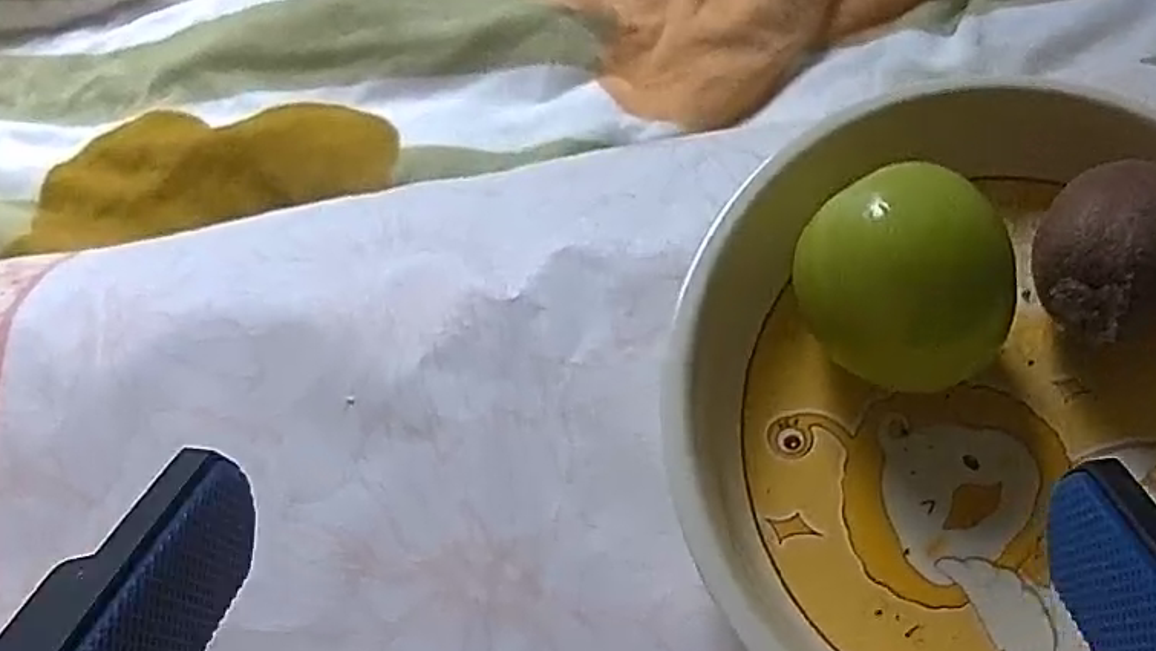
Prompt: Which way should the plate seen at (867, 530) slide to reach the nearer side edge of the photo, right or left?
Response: right

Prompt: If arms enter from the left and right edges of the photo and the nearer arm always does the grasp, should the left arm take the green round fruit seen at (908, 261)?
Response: no

